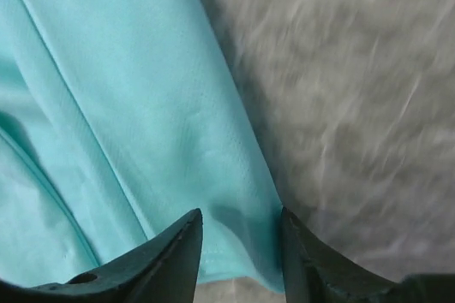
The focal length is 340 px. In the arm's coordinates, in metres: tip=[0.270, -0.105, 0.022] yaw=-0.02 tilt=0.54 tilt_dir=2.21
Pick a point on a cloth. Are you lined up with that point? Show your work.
Cloth: pixel (110, 127)
Spot straight below the gripper: (242, 214)
Gap right in the image ≈ -0.069 m
Gap up in the image ≈ 0.033 m
Image right, in the arm's axes = (cos(yaw), sin(yaw)) = (cos(-0.02), sin(-0.02)) = (1.000, -0.020)
Image up, in the arm's axes = (-sin(yaw), cos(yaw)) = (0.020, 1.000)
Move = gap right × image right + gap up × image up = -0.069 × (1.000, -0.020) + 0.033 × (0.020, 1.000) = (-0.068, 0.034) m
New position = tip + move = (0.270, -0.105) + (-0.068, 0.034) = (0.202, -0.071) m
Distance to move = √((-0.068)² + 0.034²) = 0.076 m
Lined up (within 0.02 m)? 0.076 ≥ 0.02, so no
